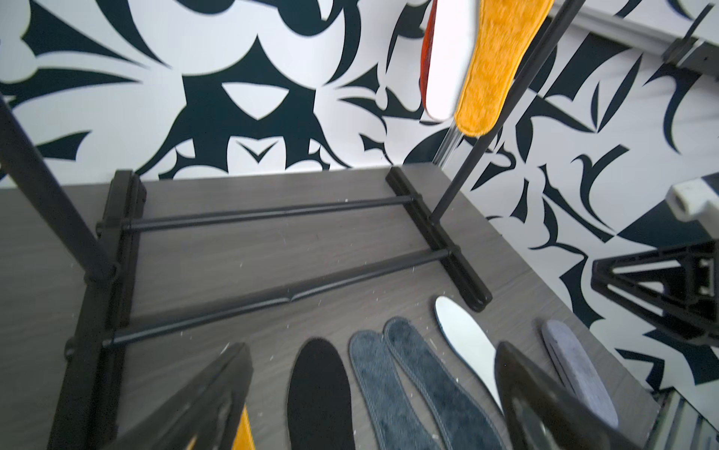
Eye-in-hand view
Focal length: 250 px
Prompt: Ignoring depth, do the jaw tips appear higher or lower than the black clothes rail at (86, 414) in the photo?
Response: higher

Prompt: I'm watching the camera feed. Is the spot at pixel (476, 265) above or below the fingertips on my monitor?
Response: above

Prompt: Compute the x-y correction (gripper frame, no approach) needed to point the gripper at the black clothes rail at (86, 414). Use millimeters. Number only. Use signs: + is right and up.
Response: [-252, -163]

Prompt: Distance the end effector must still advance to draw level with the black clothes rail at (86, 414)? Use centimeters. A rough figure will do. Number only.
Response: 6

